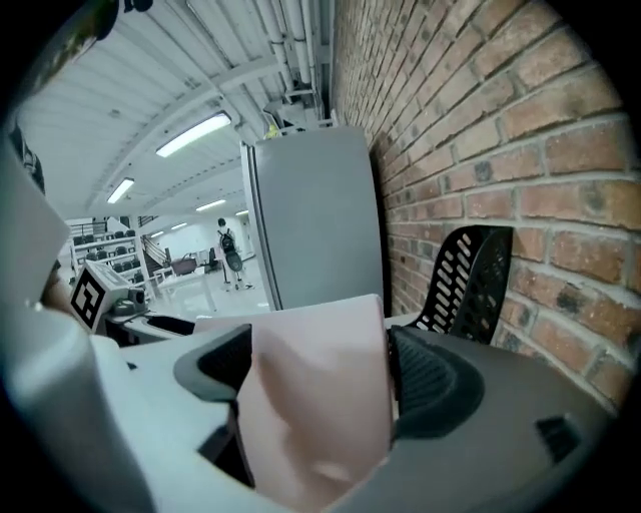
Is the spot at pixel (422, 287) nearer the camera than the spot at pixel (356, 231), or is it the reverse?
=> The spot at pixel (422, 287) is closer.
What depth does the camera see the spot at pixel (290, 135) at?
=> Depth: 21 inches.
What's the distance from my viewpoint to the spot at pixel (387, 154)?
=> 21 inches from the camera.
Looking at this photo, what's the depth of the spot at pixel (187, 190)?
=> Roughly 129 inches from the viewpoint.
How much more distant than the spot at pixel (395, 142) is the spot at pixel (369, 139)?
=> I'd say 8 inches.
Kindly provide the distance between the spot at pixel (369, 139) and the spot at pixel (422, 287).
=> Straight line: 29 inches.
